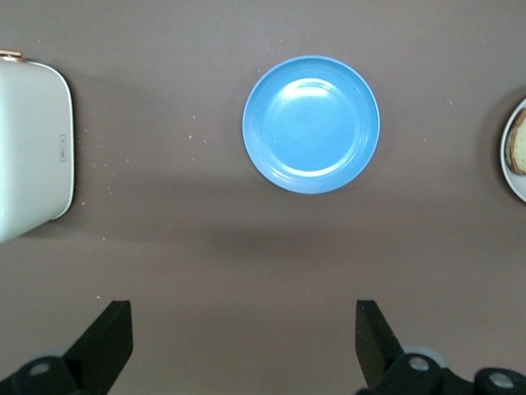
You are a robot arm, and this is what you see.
- Next target the white toaster near (13, 105): what gripper-frame move gets the fingertips there? In centimeters, please. Format: JSON Use signs: + is right and down and forward.
- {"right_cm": -28.3, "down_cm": -10.5, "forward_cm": 27.5}
- How much reach is still needed along the approach axis to get level with the blue plate near (310, 120)? In centimeters, please. Format: JSON
- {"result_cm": 41.2}
- Which way should I jog the tool to line it up with the blue plate near (310, 120), left or right? Format: JSON
- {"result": "right"}
